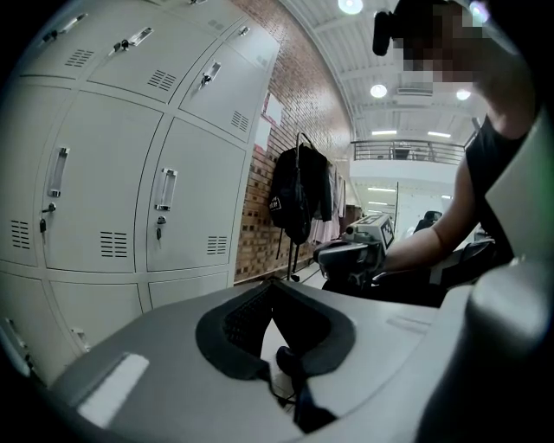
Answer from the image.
- Is the point at (263, 276) at less than 3 m from the camera? Answer yes or no.
- yes
